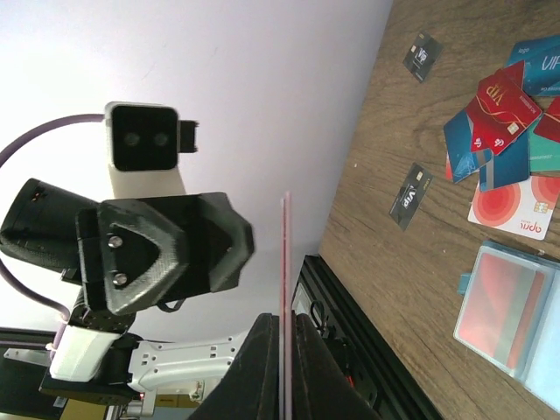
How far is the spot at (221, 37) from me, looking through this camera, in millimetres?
Somewhere near 648 mm.
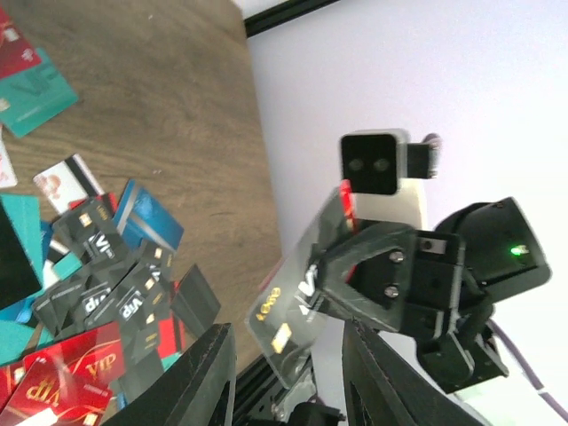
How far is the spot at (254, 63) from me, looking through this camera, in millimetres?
Somewhere near 828 mm.
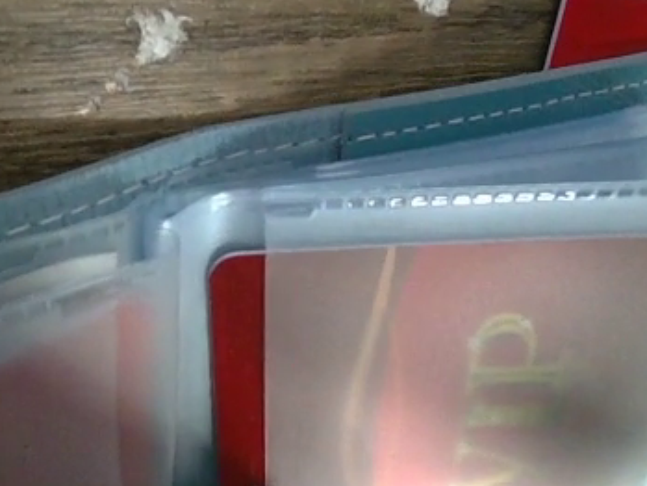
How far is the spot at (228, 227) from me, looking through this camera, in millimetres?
Somewhere near 70 mm.
